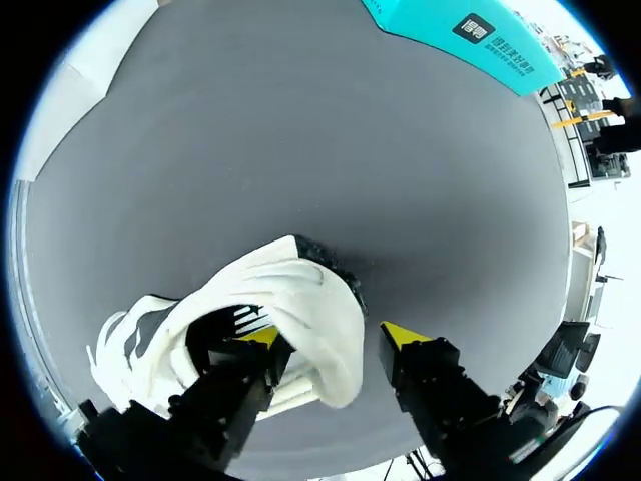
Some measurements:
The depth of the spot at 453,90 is 194 millimetres.
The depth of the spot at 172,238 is 142 millimetres.
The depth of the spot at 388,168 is 179 millimetres.
